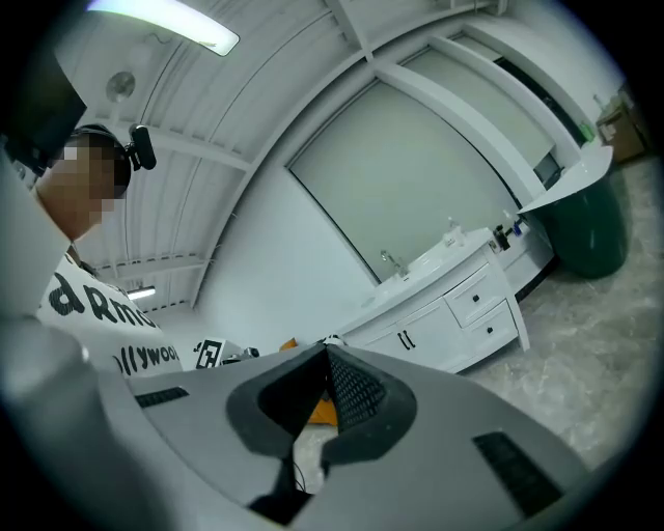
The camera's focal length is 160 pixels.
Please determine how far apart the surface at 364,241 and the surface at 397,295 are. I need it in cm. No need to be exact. 82 centimeters.
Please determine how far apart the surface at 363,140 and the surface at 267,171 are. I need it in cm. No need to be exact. 119 centimeters.
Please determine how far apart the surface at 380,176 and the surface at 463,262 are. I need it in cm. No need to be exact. 111 centimeters.
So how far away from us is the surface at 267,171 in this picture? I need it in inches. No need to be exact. 67 inches.
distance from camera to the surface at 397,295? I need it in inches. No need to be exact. 30 inches.
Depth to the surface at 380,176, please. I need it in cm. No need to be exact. 134 centimeters.
